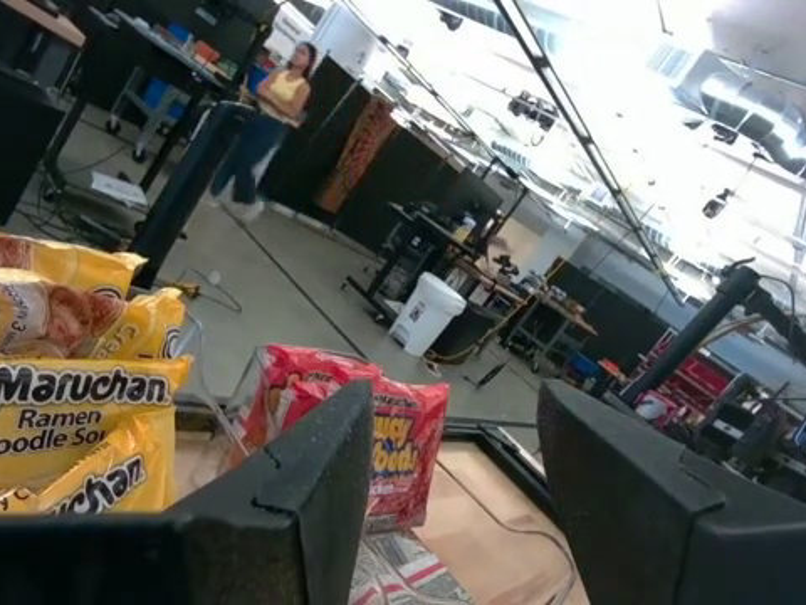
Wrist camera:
Prompt: How do I reposition the tool tip sideways and up or down so it's aimed at the yellow packet at pixel 9,417?
Response: left 16.8 centimeters, down 5.9 centimeters

Prompt: How much approach distance remains between the fingertips and the yellow packet at pixel 9,417?
Response: 8.8 centimeters

